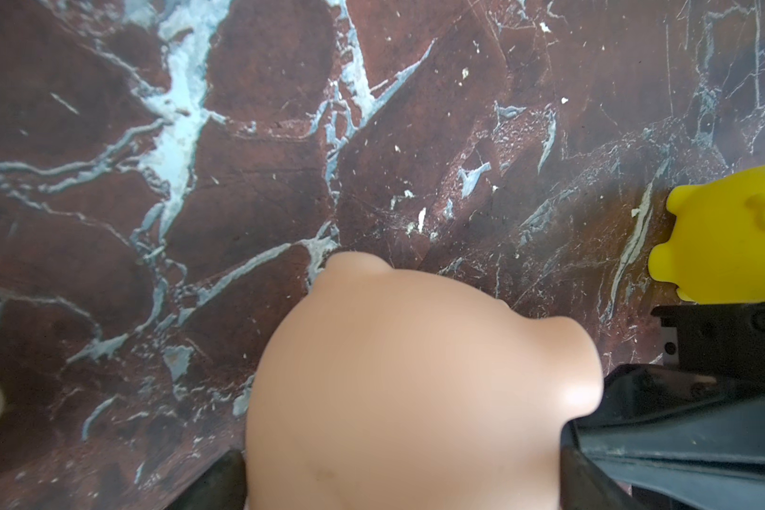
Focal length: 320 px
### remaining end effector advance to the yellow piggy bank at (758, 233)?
12cm

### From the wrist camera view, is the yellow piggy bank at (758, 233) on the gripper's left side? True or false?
False

